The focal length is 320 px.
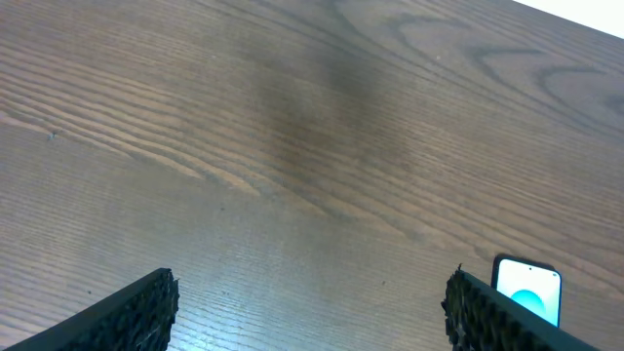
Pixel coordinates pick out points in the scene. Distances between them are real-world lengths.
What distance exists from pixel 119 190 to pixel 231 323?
0.17 metres

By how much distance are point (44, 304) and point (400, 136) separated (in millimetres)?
392

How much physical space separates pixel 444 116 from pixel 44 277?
1.474 feet

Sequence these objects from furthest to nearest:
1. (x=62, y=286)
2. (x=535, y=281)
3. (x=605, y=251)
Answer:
(x=605, y=251)
(x=535, y=281)
(x=62, y=286)

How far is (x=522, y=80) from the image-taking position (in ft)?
1.33

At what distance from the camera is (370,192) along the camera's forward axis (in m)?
0.35

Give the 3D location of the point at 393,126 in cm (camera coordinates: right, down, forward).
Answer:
(9.2, -5.8, 36.9)

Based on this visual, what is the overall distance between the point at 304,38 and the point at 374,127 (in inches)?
5.37

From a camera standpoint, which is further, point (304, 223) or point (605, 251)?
point (605, 251)

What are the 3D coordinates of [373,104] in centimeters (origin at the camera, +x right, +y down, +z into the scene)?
(7.0, -8.3, 37.1)

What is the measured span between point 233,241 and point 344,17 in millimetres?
298

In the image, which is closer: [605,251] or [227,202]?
[227,202]

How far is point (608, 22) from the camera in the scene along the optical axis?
426 millimetres

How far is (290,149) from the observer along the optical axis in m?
0.35

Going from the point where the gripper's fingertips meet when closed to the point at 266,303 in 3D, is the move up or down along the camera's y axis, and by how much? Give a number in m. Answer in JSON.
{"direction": "down", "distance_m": 0.092}

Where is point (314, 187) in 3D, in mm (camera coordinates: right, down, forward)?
(0, 13, 341)

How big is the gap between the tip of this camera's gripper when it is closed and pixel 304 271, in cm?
23.5

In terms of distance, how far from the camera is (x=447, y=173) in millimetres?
364

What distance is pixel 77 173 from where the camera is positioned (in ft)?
1.03

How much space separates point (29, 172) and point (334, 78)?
33.1cm

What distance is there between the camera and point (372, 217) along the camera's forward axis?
342 mm

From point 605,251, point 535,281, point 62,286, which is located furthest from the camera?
point 605,251

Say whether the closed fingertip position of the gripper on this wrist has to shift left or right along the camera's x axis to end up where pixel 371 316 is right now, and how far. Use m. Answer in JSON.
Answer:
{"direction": "right", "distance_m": 0.060}

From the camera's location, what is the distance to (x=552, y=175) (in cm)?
38.1

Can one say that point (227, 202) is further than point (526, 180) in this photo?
No

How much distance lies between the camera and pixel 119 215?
31.1 centimetres

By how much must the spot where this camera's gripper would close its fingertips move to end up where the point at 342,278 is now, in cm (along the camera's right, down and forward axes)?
(3.0, 7.2, 23.0)
